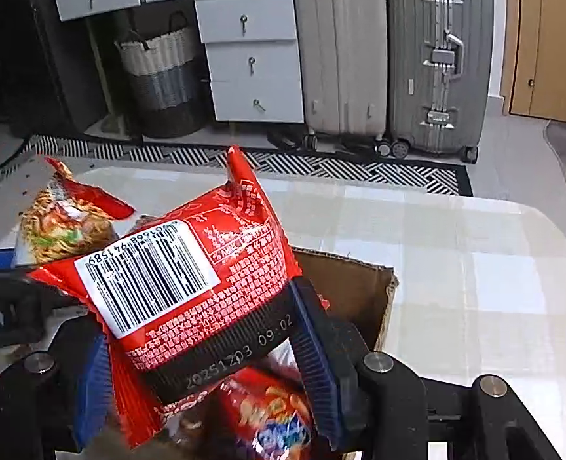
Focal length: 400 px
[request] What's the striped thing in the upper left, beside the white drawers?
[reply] It's a woven basket in pale and grey bands.
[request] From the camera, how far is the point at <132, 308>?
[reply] 9 cm.
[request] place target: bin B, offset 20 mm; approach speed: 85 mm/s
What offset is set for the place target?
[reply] 20 mm
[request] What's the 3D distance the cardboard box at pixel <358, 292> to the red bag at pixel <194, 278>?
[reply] 18 cm.
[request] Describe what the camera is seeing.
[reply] A black gripper with blue pads holds up a shiny red packet with a barcode over an open box on a checked tablecloth, with furniture and suitcases in the background.
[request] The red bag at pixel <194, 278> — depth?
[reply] 10 cm.
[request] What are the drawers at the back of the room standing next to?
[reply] Suitcases and a woven basket
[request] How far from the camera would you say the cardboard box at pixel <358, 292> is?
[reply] 26 cm.
